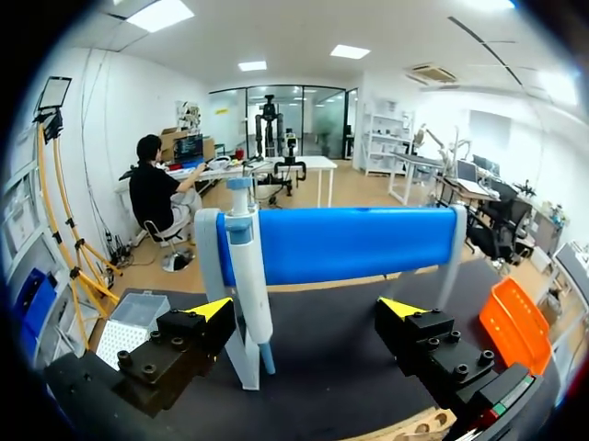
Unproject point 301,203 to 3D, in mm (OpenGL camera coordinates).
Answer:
(-36, 374, -2744)

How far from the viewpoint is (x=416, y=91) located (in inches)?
132.18

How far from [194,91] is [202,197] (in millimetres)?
2914

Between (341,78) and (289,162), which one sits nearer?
(289,162)

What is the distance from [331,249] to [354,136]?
4.936 metres

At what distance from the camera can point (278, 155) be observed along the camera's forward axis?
9.554 feet

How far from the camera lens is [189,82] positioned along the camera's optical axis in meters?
2.847

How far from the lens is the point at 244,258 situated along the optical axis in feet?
0.438

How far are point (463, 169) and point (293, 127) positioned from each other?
464.4cm

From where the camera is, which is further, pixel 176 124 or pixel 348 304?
pixel 176 124

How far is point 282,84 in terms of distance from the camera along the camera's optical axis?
430.0cm

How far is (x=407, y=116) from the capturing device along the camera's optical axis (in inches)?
144.33

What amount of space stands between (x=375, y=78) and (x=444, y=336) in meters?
5.056

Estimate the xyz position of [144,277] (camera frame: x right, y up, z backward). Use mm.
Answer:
(-1529, -450, -1366)

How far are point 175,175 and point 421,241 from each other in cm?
179.3

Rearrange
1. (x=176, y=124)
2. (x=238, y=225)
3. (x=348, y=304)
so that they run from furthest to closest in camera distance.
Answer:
(x=176, y=124), (x=348, y=304), (x=238, y=225)

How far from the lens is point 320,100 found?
15.349ft

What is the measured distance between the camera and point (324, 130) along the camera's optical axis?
202.35 inches

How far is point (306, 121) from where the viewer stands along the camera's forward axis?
496.9 centimetres

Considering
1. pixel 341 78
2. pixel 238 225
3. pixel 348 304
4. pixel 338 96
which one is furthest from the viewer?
pixel 338 96

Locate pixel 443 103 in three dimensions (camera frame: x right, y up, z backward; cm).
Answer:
(379.0, 346.2, -345.0)

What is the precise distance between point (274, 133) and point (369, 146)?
2.269m

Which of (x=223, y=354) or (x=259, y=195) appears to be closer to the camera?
(x=223, y=354)
